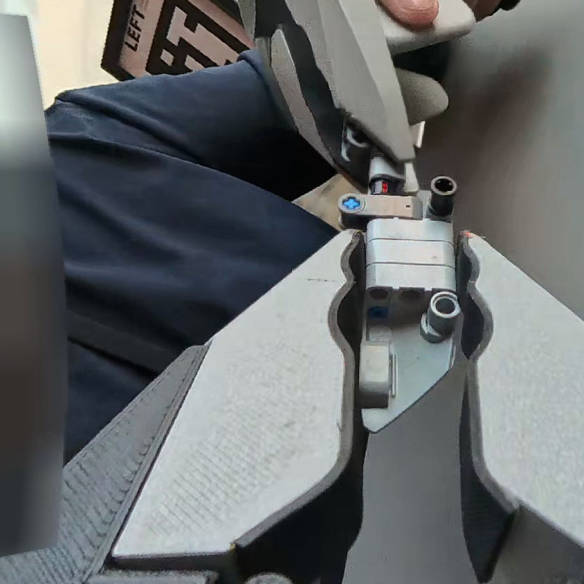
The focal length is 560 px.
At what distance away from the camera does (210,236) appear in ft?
1.362

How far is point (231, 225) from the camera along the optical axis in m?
0.418

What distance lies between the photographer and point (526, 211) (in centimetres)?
20.9

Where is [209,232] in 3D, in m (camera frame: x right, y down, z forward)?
(-0.053, -0.042, 0.416)

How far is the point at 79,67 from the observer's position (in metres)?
3.528

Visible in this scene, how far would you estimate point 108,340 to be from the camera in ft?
1.255

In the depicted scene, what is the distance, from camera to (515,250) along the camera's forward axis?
20.7cm

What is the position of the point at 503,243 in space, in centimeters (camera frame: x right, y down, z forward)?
(8.8, -2.0, 21.8)

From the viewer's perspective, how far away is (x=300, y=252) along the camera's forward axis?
0.414 metres

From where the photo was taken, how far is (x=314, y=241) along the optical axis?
0.423m

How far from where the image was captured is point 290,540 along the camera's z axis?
0.225 ft
